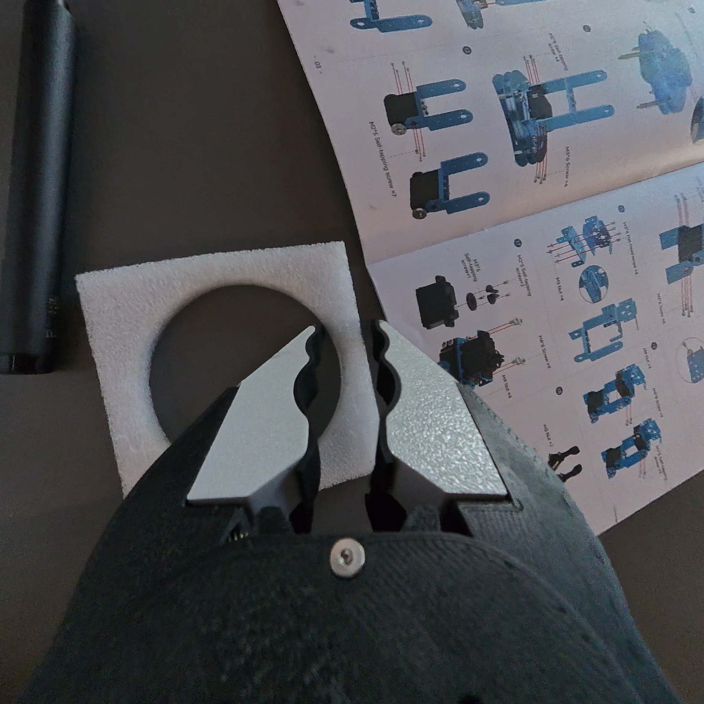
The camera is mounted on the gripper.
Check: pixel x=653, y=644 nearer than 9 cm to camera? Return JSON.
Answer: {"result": false}
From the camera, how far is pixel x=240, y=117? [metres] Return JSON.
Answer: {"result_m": 0.148}
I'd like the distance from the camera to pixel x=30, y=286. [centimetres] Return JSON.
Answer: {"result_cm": 12.1}
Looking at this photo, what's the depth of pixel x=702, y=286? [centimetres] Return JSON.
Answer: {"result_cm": 21.3}
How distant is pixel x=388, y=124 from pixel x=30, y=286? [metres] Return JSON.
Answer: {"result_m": 0.181}
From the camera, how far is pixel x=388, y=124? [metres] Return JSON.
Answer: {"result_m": 0.155}
